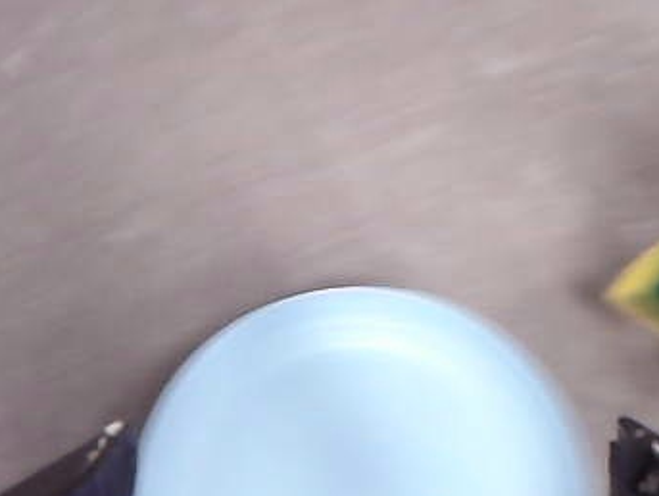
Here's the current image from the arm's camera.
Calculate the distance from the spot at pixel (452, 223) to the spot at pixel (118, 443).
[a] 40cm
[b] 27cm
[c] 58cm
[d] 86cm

a

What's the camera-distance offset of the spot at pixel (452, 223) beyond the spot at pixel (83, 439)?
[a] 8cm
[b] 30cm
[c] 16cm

a

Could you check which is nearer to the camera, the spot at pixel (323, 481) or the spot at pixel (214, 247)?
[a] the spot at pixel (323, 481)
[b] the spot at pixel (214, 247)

a

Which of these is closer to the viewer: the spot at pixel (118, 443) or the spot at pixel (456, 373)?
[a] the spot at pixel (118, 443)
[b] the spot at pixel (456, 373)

a

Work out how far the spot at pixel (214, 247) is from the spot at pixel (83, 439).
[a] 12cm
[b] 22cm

a

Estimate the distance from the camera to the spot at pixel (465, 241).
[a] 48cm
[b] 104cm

a

